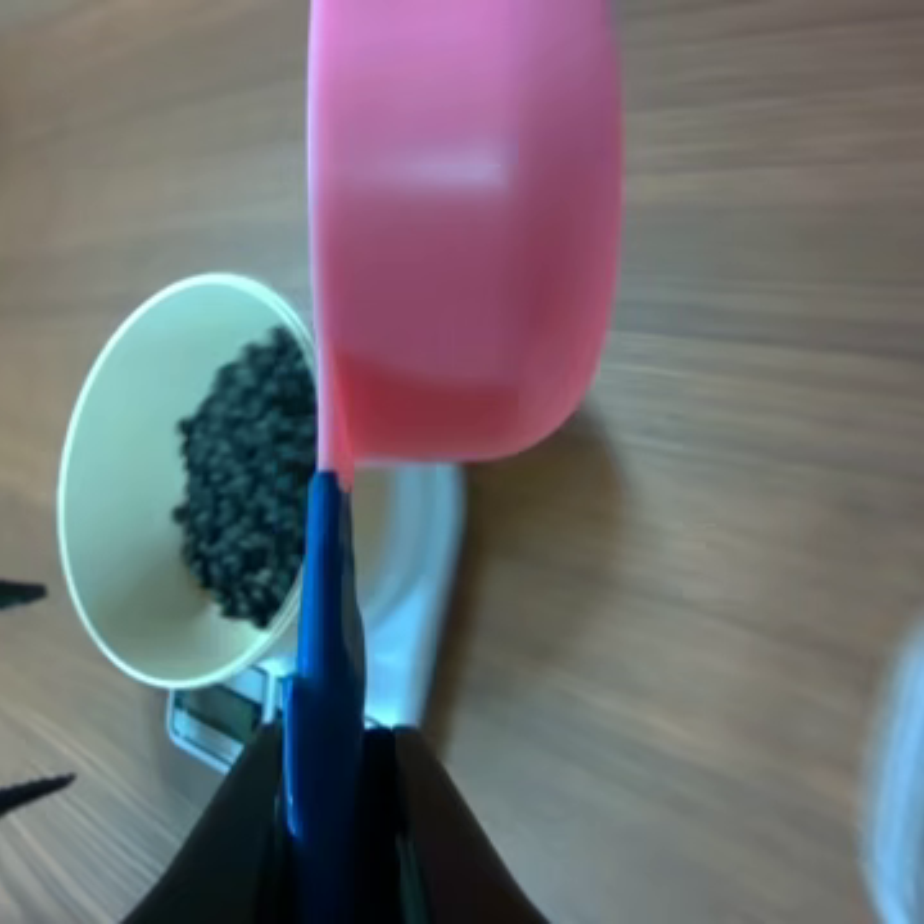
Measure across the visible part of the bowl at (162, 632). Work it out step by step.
Actual size ≈ 16.8 cm
Edge pixels: (170, 687), (192, 279)
Apparent size = √((192 − 170)² + (687 − 279)²) = 409 px
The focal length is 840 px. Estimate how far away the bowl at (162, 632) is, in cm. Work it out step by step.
Depth = focal length × actual size / apparent size = 840 × 16.8 / 409 = 34.5 cm
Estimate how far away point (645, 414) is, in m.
0.326
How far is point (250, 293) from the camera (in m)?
0.333
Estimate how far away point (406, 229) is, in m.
0.106
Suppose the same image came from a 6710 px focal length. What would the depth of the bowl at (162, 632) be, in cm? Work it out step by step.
Depth = focal length × actual size / apparent size = 6710 × 16.8 / 409 = 275.6 cm
